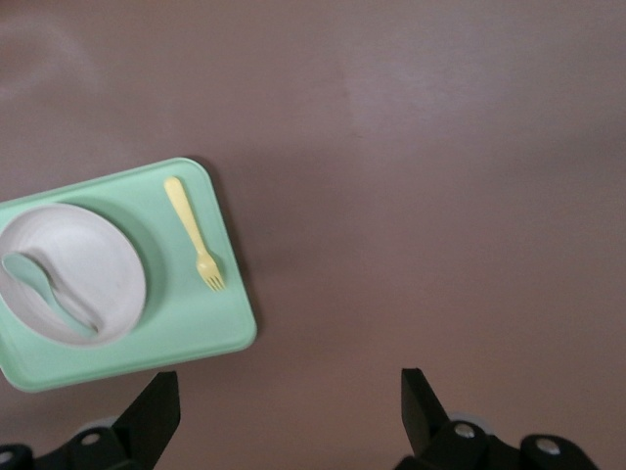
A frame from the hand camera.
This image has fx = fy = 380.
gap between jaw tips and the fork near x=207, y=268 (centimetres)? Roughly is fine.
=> Close to 35 cm.
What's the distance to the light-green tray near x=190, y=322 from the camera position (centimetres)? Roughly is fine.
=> 52 cm or so.
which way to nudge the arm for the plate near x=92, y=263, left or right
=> left
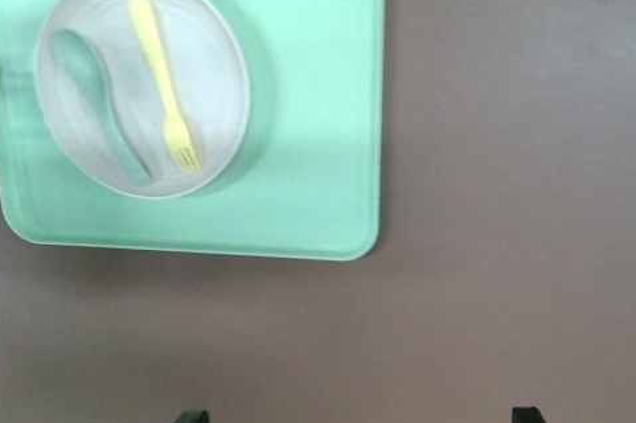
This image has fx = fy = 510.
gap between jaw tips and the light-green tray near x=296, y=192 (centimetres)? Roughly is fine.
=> Close to 34 cm.
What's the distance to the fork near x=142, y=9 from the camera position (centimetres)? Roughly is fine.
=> 44 cm or so.
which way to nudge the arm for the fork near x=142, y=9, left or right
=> left
